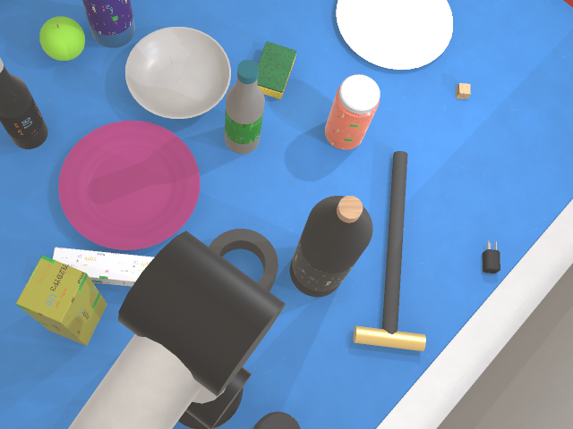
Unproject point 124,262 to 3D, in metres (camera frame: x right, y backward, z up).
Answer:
(-0.249, -1.108, -0.074)

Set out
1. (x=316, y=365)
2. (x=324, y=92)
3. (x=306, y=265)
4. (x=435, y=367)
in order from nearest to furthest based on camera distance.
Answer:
(x=306, y=265) < (x=316, y=365) < (x=324, y=92) < (x=435, y=367)

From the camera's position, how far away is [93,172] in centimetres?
118.4

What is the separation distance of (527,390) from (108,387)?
100.4 cm

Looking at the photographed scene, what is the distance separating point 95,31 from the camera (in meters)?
1.233

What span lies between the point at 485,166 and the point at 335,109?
30.6cm

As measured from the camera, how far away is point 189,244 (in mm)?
545

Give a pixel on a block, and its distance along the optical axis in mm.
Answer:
[463,91], 1282 mm

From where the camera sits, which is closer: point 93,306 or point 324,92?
point 93,306

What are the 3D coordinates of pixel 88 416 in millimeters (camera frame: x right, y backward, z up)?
(-152, -551, -155)

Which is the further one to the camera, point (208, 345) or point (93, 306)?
point (93, 306)

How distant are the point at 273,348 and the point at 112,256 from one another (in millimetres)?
287

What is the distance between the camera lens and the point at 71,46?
47.30 inches

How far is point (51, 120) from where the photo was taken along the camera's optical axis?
121.2 centimetres

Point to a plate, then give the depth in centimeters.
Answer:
[129, 185], 118.3 centimeters

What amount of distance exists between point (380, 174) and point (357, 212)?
1.226 feet

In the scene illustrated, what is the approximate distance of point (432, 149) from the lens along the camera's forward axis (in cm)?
126.2

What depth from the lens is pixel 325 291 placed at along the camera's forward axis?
1.124 m

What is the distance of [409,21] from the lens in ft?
4.394
